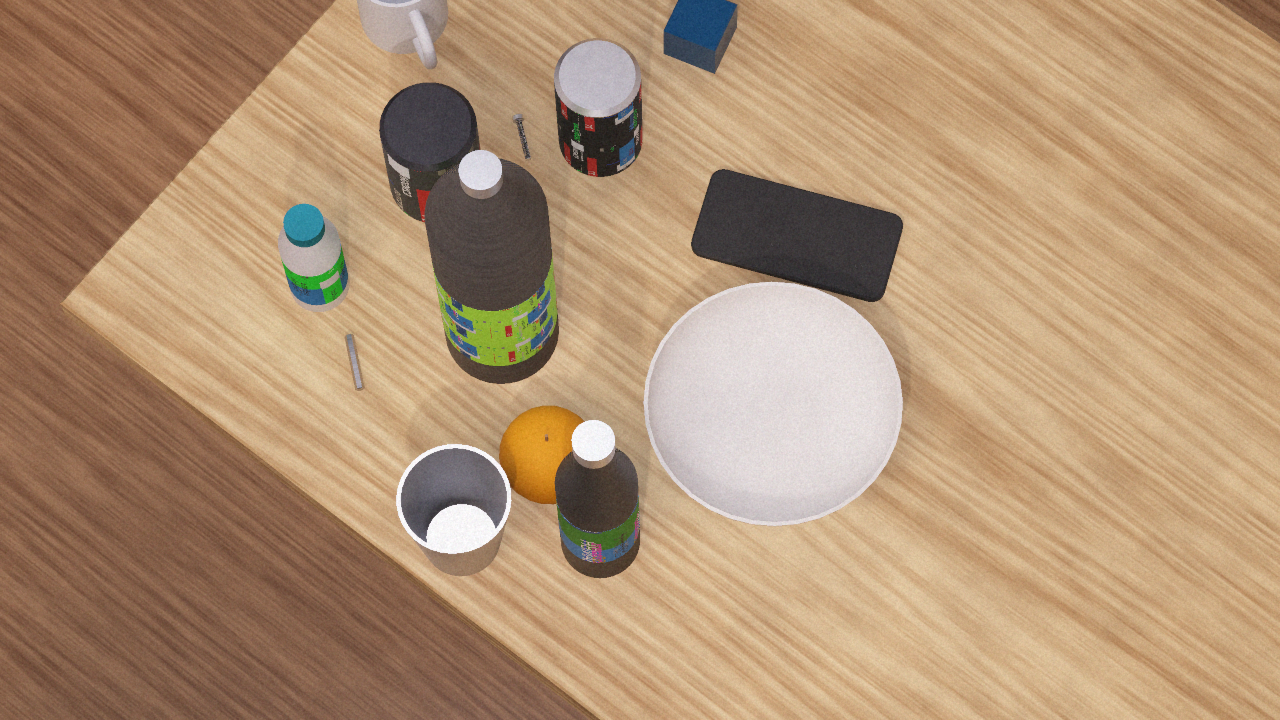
**Distance, the cube at (700, 32) to the spot at pixel (1081, 214)?
(A) 0.18 m (B) 0.33 m**
B

**Distance, the can at (599, 107) to the mug at (405, 26)?
(A) 0.38 m (B) 0.20 m**
B

**Distance, the spot at pixel (1218, 447) to the bolt at (524, 144)?
(A) 1.23 m (B) 0.59 m**
B

**Distance, the spot at pixel (769, 97) to the spot at pixel (663, 438)?
(A) 0.31 m (B) 0.21 m**
A

**Distance, the spot at pixel (792, 278) to the spot at pixel (762, 361)?
(A) 0.07 m (B) 0.14 m (C) 0.29 m (D) 0.04 m**
A

**Tell me how far into the scene the cube at (700, 32) sits, measured from the camera.
(A) 1.52 m (B) 2.73 m**
B

**How far is the can at (599, 107) from me, looking through this camera?
(A) 0.85 m (B) 2.62 m (C) 1.24 m (D) 1.80 m**
B

**Give me the range from the camera to the bolt at (524, 144).
(A) 2.74 m (B) 5.51 m**
A

